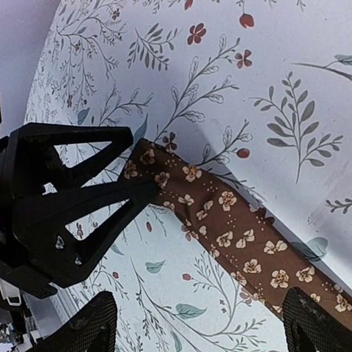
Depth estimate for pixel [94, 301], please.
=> 8.2 centimetres
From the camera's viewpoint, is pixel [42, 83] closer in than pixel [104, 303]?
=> no
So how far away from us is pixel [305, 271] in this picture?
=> 10.9 centimetres
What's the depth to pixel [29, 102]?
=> 45.3 centimetres
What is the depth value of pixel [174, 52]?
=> 16.8 centimetres
